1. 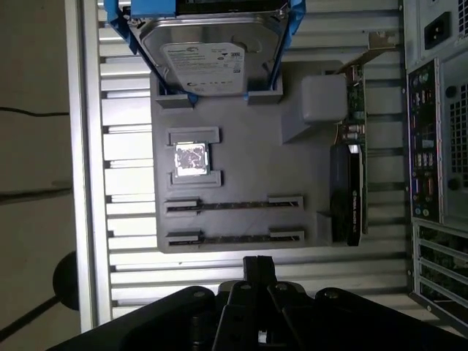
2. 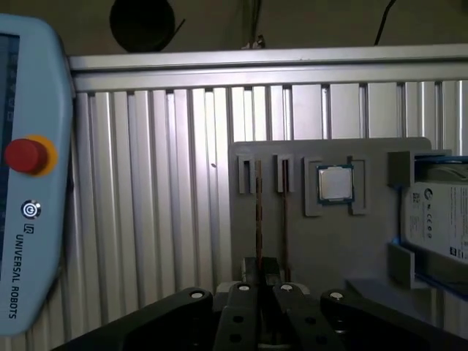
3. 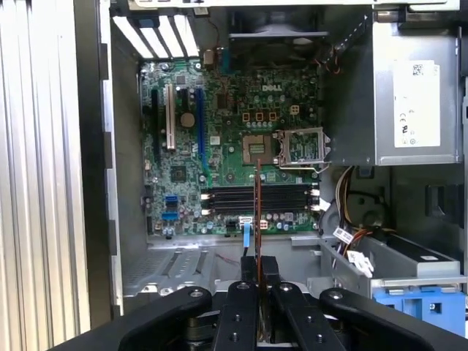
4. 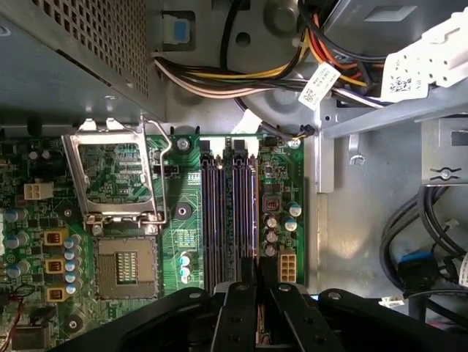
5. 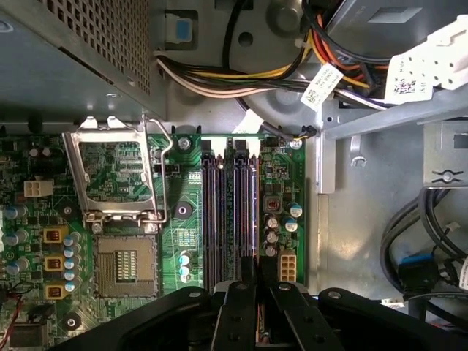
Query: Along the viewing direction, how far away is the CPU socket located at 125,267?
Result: 18.9 centimetres or so.
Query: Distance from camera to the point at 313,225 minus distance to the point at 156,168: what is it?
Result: 2.8 centimetres behind.
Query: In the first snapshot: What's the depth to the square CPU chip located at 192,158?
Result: Somewhere near 30.8 centimetres.
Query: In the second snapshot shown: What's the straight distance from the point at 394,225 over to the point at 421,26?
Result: Straight line: 119.8 centimetres.
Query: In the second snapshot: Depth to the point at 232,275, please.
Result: Looks like 29.6 centimetres.
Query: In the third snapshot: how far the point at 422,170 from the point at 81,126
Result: About 35.4 centimetres, straight-line.
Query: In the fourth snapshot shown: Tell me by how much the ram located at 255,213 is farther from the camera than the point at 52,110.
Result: By about 3.6 centimetres.
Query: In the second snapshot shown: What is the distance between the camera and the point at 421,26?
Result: Around 112.5 centimetres.
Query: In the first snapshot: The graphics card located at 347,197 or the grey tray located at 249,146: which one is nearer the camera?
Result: I'd say the graphics card.
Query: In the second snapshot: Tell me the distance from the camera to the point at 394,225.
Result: 29.4 centimetres from the camera.
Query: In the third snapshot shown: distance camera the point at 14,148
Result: The depth is 41.2 centimetres.
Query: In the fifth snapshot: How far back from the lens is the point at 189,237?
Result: Looks like 18.9 centimetres.
